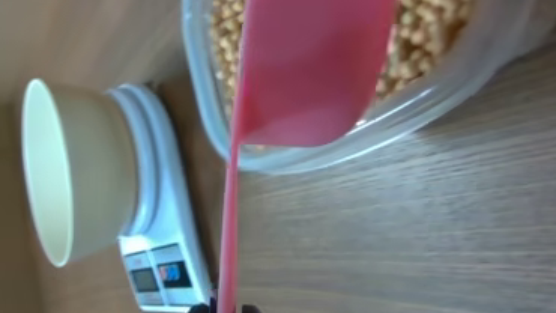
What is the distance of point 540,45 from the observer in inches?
7.47

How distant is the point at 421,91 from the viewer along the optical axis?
0.494 ft

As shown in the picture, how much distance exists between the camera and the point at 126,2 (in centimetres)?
48.2

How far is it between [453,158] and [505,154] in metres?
0.023

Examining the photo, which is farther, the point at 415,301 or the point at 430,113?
the point at 415,301

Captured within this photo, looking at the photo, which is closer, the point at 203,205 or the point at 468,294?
the point at 468,294

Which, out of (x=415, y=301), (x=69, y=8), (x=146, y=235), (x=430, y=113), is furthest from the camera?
(x=69, y=8)

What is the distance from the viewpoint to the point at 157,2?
43.0 centimetres

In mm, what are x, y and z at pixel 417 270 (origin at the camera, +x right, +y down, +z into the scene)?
(66, 55, 244)

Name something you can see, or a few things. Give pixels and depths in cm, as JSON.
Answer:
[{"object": "scoop", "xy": [314, 15], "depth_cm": 10.6}]

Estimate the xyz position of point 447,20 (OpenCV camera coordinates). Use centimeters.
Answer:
(5.8, -4.7, 17.4)

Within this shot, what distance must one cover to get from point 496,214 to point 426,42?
0.080m

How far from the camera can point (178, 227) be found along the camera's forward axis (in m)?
0.397

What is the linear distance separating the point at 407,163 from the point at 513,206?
0.051 meters

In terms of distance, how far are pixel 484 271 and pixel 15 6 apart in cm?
77.9

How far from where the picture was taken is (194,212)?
41.7cm

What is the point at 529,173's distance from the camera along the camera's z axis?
0.649ft

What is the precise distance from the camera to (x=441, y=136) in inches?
8.89
